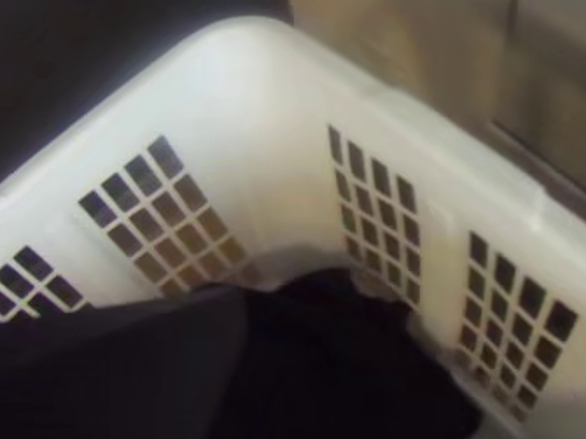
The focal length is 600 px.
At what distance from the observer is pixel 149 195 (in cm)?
43.8

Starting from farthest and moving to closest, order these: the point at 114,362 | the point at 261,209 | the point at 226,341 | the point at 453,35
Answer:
the point at 453,35 > the point at 261,209 > the point at 226,341 > the point at 114,362

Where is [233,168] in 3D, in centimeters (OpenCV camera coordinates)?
(-4.6, -3.8, 46.2)

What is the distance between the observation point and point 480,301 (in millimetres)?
359

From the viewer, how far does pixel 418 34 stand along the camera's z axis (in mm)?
797

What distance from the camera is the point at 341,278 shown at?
1.682 feet

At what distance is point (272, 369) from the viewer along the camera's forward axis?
46.7cm

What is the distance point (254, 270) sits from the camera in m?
0.549

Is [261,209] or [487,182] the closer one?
[487,182]

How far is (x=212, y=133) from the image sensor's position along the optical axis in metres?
0.436

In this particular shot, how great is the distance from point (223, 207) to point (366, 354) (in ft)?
0.530

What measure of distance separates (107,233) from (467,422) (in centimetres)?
30.2

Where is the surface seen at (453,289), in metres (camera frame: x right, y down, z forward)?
(0.103, 0.047, 0.382)

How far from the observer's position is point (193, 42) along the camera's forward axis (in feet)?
1.309

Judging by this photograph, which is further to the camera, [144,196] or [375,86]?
[144,196]

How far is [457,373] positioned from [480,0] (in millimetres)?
424

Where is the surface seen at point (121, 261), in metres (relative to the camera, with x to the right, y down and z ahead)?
(-0.135, 0.034, 0.461)

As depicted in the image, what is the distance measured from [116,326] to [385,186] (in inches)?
11.93

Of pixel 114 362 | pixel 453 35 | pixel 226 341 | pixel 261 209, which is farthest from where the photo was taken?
pixel 453 35

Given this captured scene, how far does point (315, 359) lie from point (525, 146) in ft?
1.434

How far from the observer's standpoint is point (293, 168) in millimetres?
446

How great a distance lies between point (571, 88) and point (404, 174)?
0.364 metres

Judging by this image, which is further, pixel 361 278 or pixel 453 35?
pixel 453 35
